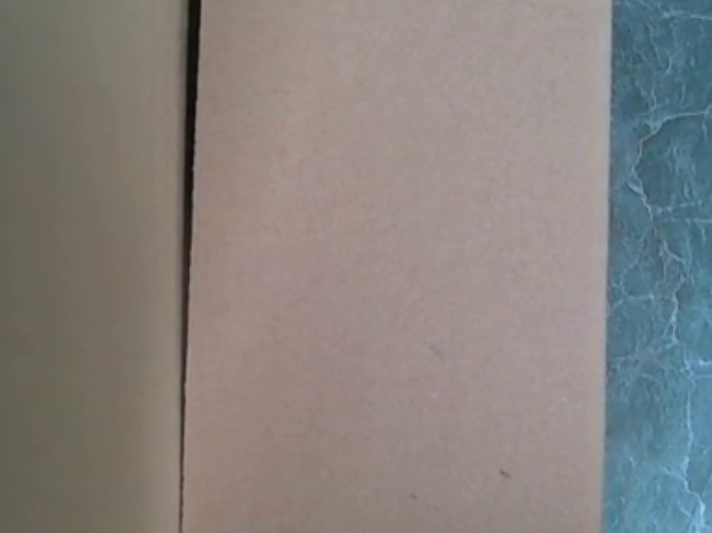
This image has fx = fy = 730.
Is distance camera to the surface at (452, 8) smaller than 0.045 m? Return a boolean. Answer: false
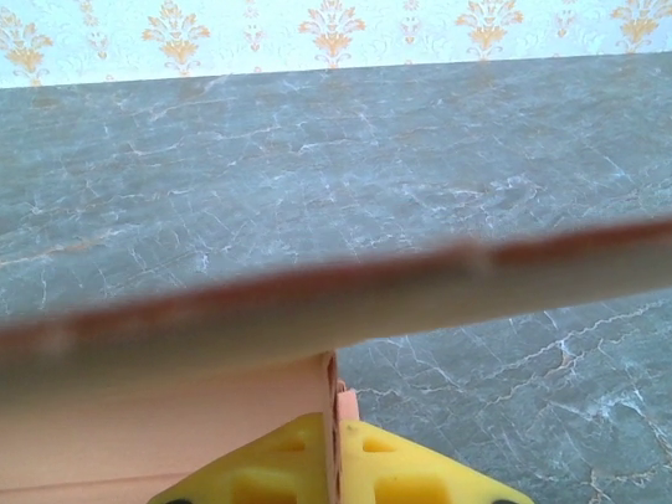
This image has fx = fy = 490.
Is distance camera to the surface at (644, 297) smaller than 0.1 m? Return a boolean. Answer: false
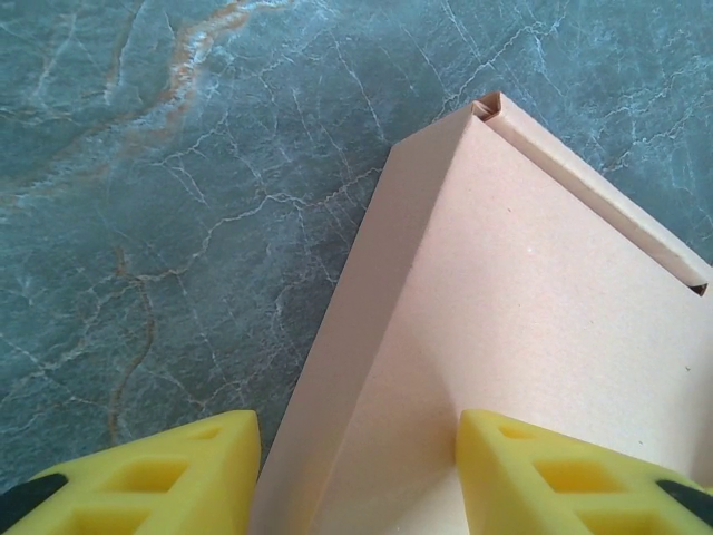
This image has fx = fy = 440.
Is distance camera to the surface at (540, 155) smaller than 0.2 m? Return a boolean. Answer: true
